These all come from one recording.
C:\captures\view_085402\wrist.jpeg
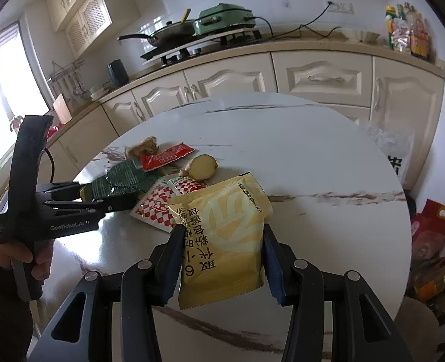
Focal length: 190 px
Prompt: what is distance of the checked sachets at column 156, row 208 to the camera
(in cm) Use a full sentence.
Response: In camera coordinates, the checked sachets at column 156, row 208 have a depth of 19.9 cm.

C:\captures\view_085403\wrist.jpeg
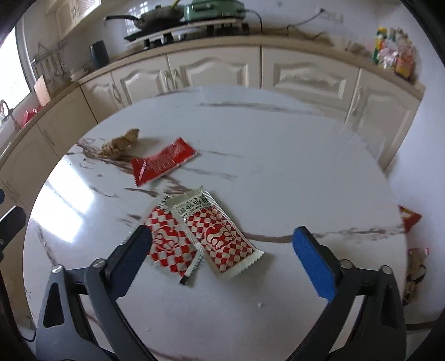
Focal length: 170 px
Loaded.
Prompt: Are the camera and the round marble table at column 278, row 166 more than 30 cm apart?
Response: Nope

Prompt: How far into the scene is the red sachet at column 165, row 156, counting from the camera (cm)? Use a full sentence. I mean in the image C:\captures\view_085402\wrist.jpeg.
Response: The red sachet at column 165, row 156 lies at roughly 26.1 cm from the camera.

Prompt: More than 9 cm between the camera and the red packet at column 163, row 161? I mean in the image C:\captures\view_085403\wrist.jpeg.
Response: Yep

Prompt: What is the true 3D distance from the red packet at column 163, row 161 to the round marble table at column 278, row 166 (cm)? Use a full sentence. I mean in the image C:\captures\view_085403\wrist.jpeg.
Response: The distance separating the red packet at column 163, row 161 and the round marble table at column 278, row 166 is roughly 13.6 cm.

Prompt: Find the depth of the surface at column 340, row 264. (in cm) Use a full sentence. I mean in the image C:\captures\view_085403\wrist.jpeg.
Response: Seen from the camera, the surface at column 340, row 264 lies at a depth of 6.2 cm.

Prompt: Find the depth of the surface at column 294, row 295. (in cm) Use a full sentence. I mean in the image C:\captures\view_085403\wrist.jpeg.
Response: The camera's distance to the surface at column 294, row 295 comes out to 10.2 cm.

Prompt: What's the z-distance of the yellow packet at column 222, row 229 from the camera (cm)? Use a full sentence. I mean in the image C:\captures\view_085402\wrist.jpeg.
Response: The image puts the yellow packet at column 222, row 229 at a depth of 11.0 cm.

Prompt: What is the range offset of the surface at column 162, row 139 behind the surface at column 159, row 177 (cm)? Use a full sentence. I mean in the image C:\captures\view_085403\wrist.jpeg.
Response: From the camera, the surface at column 162, row 139 is more distant than the surface at column 159, row 177 by 4.9 cm.

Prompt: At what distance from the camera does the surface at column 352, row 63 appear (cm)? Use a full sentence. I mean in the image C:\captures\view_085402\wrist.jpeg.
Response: In camera coordinates, the surface at column 352, row 63 has a depth of 48.5 cm.

